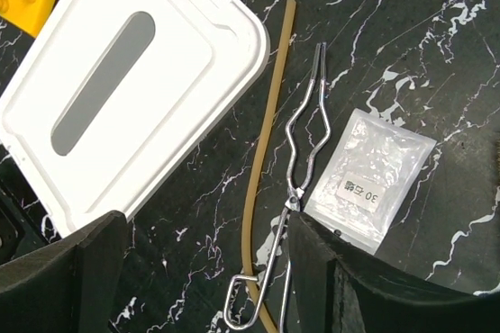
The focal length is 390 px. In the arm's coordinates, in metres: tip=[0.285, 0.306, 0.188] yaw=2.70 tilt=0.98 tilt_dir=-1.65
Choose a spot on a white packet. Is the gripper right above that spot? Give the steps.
White packet: pixel (371, 171)
Going straight down, the gripper lands at: (313, 197)
Gap right in the picture: about 0.042 m
Gap up in the picture: about 0.020 m
Picture right, in the arm's axes = (cos(yaw), sin(yaw)) = (cos(2.70), sin(2.70)) = (-0.904, 0.427)
Picture up, in the arm's axes = (-sin(yaw), cos(yaw)) = (-0.427, -0.904)
Move = gap right * picture right + gap up * picture up = 0.042 * (-0.904, 0.427) + 0.020 * (-0.427, -0.904) = (-0.047, 0.000) m
Target = tip + move = (0.285, 0.306) + (-0.047, 0.000) = (0.238, 0.306) m
Length of the move = sqrt((-0.047)^2 + 0.000^2) = 0.047 m
Lined up (within 0.02 m)? 0.047 >= 0.02, so no
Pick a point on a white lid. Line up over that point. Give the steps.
White lid: pixel (146, 6)
Going straight down, the gripper lands at: (313, 197)
Gap right in the picture: about -0.144 m
Gap up in the picture: about 0.170 m
Picture right, in the arm's axes = (cos(yaw), sin(yaw)) = (cos(2.70), sin(2.70)) = (-0.904, 0.427)
Picture up, in the arm's axes = (-sin(yaw), cos(yaw)) = (-0.427, -0.904)
Move = gap right * picture right + gap up * picture up = -0.144 * (-0.904, 0.427) + 0.170 * (-0.427, -0.904) = (0.058, -0.215) m
Target = tip + move = (0.285, 0.306) + (0.058, -0.215) = (0.343, 0.091) m
Length of the move = sqrt(0.058^2 + (-0.215)^2) = 0.223 m
Lined up before the move (within 0.02 m)? 0.223 >= 0.02, so no
